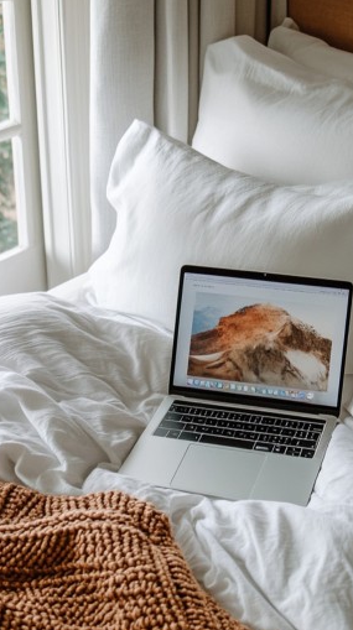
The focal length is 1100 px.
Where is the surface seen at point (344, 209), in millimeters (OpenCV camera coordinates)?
(279, -174, 1834)

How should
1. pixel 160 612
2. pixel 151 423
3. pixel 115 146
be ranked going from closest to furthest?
pixel 160 612 → pixel 151 423 → pixel 115 146

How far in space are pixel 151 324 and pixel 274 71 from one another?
61 centimetres

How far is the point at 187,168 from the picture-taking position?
6.59 ft

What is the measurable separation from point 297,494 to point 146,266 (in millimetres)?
582

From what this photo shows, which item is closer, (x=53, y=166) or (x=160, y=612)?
(x=160, y=612)

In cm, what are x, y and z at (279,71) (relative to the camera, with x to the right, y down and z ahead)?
(20, -48, 219)

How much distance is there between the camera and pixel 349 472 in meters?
1.52

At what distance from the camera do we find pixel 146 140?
2123 mm

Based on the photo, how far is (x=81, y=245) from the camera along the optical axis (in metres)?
2.64

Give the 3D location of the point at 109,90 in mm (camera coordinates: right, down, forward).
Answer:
(-142, -473, 2346)

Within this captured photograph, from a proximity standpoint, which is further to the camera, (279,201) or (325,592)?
(279,201)

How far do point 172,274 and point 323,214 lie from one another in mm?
280

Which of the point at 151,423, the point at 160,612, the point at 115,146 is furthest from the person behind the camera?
the point at 115,146

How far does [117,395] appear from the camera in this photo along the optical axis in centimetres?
176

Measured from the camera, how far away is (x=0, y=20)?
2.47 metres

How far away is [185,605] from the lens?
3.96 ft

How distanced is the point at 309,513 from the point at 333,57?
1.18 meters

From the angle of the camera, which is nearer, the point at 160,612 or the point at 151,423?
the point at 160,612

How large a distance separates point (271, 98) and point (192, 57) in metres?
0.35

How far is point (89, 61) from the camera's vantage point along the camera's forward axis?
8.17 feet

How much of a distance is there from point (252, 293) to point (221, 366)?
128mm

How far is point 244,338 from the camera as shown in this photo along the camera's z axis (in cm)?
176
